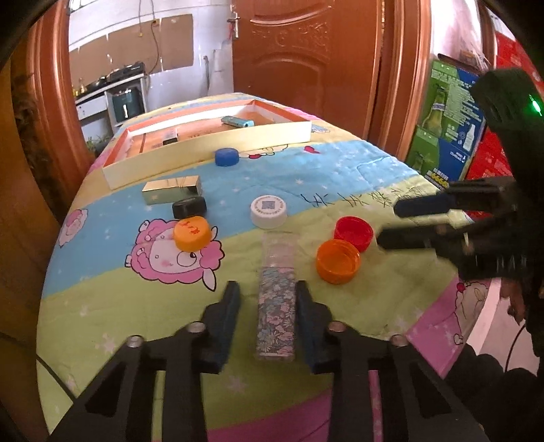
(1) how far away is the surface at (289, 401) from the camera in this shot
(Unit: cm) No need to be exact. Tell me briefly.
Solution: It's 8 cm away.
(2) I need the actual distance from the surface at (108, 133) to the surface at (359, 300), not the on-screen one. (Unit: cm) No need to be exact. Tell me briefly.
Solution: That's roughly 218 cm.
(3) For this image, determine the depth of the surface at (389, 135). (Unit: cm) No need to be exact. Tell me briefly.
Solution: Approximately 58 cm.
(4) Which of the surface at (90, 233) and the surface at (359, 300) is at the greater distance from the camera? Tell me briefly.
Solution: Probably the surface at (90, 233).
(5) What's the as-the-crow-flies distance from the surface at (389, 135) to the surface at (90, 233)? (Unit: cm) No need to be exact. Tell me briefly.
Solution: About 81 cm apart.
